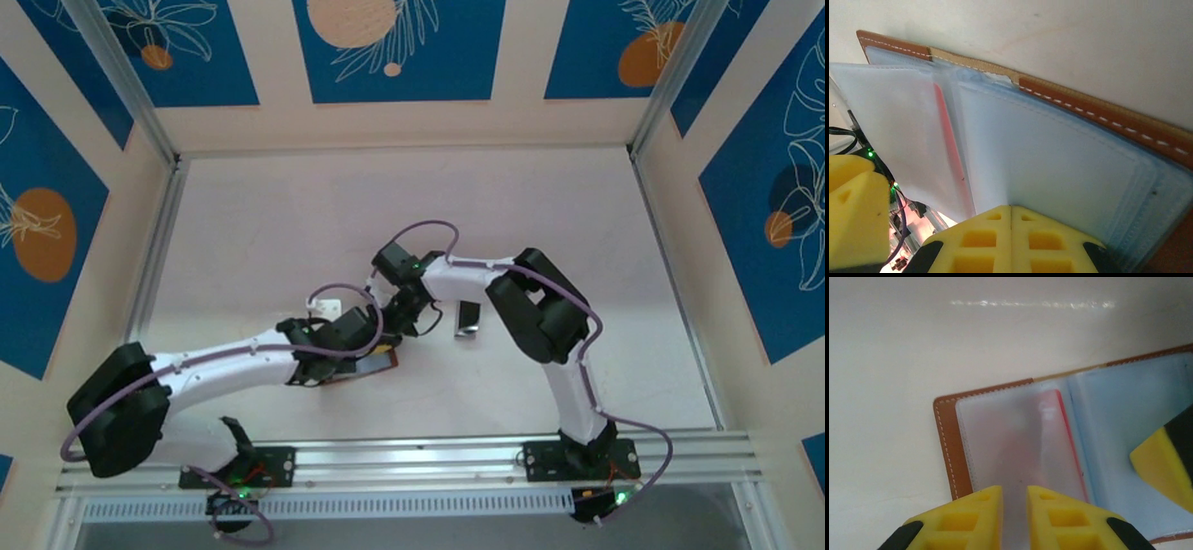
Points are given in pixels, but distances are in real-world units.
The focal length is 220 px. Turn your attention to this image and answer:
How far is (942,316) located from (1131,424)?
0.425 feet

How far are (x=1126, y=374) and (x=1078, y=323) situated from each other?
4.1 cm

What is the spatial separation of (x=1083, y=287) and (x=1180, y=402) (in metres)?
0.09

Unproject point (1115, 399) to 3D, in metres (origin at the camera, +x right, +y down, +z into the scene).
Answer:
(0.060, -0.008, 0.127)

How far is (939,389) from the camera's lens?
0.446 feet

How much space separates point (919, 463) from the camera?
0.14 m

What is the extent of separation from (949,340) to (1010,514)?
110 mm

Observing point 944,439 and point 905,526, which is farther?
point 944,439

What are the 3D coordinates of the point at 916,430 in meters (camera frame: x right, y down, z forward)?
(-0.058, 0.010, 0.136)

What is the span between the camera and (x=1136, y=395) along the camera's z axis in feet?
0.41

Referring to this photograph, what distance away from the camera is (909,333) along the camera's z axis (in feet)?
0.45

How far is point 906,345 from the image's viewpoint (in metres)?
0.14

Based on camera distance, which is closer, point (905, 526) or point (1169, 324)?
point (905, 526)

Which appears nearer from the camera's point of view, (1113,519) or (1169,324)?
(1113,519)

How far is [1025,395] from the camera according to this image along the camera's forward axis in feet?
0.43

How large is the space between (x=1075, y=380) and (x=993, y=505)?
8.7 centimetres

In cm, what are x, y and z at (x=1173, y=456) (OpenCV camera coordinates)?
(6.3, 1.7, 8.5)

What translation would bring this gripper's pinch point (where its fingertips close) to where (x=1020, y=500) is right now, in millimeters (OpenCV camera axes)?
(4, 16, 37)

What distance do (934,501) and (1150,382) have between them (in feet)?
0.47

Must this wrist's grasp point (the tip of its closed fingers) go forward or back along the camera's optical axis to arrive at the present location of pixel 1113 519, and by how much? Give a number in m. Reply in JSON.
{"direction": "back", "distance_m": 0.031}

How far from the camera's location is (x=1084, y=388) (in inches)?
5.12

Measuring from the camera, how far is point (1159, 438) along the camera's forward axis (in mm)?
89

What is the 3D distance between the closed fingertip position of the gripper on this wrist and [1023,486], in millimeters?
38

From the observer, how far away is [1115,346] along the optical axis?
130mm

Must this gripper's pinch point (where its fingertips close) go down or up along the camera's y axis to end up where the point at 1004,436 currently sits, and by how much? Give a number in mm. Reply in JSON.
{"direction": "up", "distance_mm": 21}
